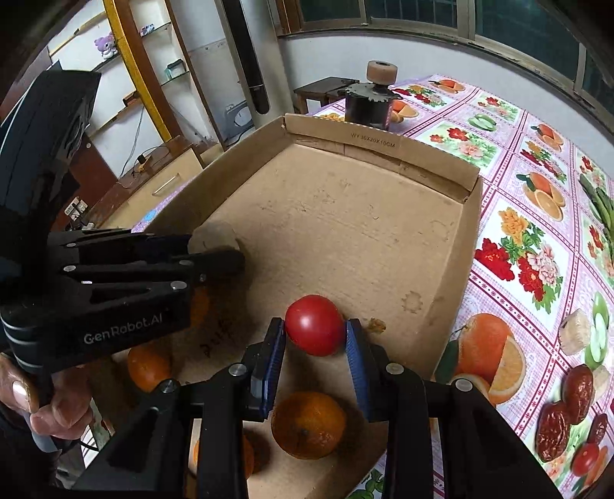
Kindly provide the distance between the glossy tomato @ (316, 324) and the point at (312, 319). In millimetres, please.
3 mm
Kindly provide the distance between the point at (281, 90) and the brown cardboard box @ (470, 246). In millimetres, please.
1917 mm
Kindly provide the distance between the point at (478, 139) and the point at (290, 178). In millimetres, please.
262 mm
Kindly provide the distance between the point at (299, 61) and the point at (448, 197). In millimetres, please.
1944 mm
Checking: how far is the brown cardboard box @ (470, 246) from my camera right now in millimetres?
118 mm
